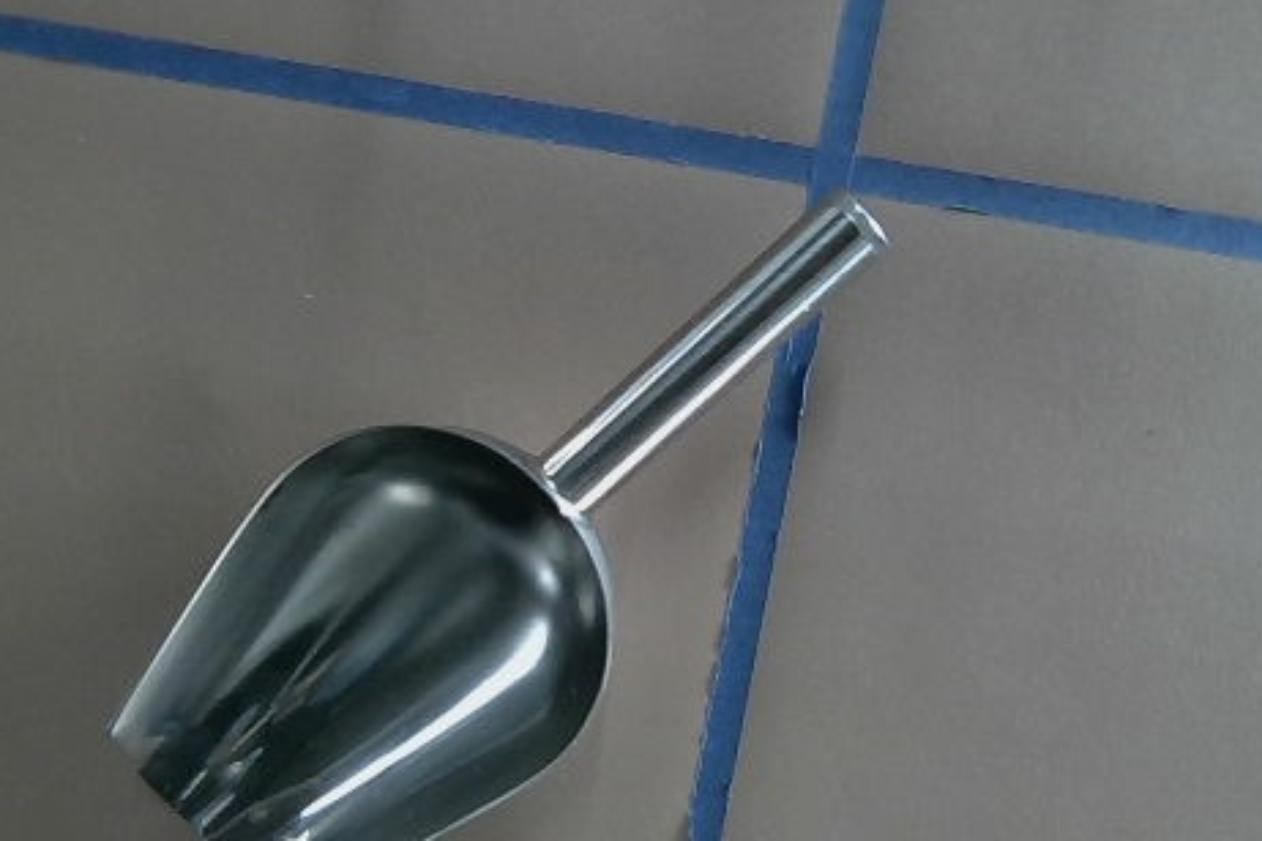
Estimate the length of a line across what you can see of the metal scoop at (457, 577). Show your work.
True size ≈ 23.5 cm
Edges: (200, 834), (832, 203)
Size in pixels = √((832 − 200)² + (834 − 203)²) = 893 px
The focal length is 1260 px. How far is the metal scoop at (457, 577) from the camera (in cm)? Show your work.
Depth = focal length × true size ÷ size in pixels = 1260 × 23.5 ÷ 893 = 33.2 cm
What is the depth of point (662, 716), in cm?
34.5
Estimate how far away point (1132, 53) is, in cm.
32.7
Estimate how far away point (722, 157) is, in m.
0.34
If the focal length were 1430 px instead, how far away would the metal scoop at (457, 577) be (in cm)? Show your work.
Depth = focal length × true size ÷ size in pixels = 1430 × 23.5 ÷ 893 = 37.6 cm
